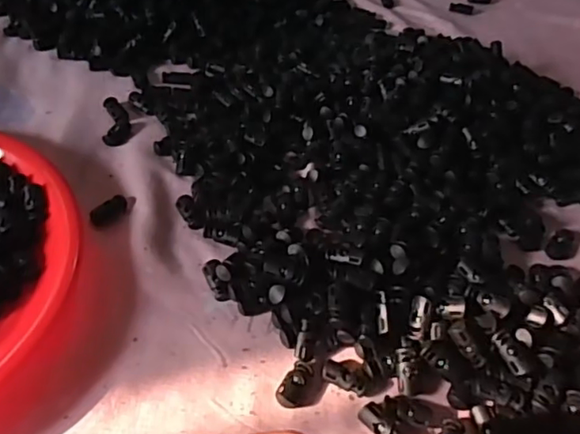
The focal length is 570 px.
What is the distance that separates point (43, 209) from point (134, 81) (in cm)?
17.8

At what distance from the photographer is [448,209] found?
443 mm

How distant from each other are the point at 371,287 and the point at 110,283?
0.169 m

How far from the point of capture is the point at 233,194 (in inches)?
16.98

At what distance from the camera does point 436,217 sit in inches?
17.03

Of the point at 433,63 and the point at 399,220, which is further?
the point at 433,63

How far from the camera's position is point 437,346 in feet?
1.198

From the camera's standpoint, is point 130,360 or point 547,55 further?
point 547,55

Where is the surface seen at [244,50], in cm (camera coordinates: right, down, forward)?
(-4.5, -16.5, 55.3)

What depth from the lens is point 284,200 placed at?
0.442 m

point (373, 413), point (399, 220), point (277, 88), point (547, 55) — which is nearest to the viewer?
point (373, 413)

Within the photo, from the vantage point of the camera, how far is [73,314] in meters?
0.350

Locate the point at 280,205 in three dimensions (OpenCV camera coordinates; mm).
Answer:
(-8, -10, 437)

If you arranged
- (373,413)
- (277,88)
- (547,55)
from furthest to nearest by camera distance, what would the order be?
(547,55) → (277,88) → (373,413)

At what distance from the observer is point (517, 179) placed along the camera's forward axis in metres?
0.475

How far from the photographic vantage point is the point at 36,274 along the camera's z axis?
1.188 feet

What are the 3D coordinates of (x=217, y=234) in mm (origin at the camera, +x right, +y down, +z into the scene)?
(-52, 12, 410)

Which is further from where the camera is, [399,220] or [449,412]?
[399,220]

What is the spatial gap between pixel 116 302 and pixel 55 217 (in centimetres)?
7.4

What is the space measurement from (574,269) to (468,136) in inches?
4.96

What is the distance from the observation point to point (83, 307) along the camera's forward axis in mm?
355

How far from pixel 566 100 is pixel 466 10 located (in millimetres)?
206

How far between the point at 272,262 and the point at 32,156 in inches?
7.85
